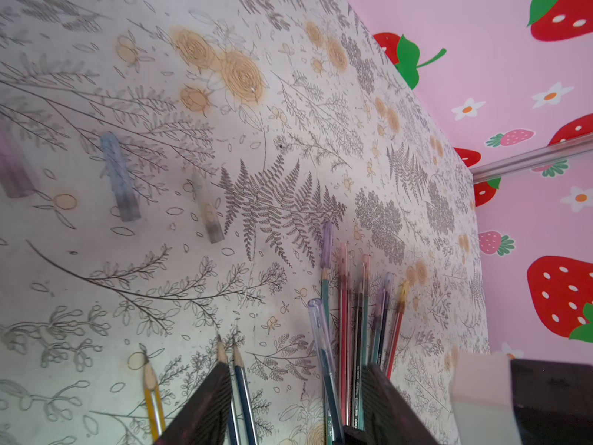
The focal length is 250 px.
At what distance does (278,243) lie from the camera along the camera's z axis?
21.8 centimetres

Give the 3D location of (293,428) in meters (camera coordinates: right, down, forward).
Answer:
(-0.002, 0.155, 0.194)

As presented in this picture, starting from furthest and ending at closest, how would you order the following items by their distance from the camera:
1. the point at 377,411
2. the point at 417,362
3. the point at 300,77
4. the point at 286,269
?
the point at 417,362, the point at 300,77, the point at 286,269, the point at 377,411

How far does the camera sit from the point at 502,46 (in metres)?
0.44

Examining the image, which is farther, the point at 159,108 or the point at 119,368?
the point at 159,108

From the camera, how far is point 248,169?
212 millimetres

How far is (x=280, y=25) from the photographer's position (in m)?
0.27

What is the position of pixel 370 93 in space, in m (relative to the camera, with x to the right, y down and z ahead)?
(0.113, -0.183, 0.384)

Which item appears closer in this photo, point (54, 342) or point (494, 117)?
point (54, 342)

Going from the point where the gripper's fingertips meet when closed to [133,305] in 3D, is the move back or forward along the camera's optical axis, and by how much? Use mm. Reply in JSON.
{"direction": "forward", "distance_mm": 49}

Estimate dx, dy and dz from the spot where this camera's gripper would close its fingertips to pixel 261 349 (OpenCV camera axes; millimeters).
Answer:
(-28, 38, 95)

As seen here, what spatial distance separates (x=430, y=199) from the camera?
0.48 metres

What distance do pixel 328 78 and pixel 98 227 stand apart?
0.947 ft

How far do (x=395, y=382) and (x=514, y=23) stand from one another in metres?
0.55

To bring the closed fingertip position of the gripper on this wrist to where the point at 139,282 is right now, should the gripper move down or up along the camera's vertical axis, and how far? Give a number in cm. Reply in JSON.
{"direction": "up", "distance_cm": 2.0}

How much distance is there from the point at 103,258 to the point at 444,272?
511 mm

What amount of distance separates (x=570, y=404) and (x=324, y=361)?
0.17 metres

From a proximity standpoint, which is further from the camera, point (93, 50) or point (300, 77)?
point (300, 77)

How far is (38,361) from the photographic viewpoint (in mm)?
115

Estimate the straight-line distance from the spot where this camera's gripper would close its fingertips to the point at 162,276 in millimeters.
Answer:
106

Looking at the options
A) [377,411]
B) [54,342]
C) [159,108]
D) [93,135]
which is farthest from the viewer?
[159,108]

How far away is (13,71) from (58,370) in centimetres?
14.1

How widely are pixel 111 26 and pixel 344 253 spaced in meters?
0.25

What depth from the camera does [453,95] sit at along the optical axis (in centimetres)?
53.1

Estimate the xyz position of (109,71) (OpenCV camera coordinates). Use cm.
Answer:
(-11.5, -8.7, 15.7)

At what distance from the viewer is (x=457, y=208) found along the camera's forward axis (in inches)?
22.65

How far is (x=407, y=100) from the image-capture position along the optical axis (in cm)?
47.8
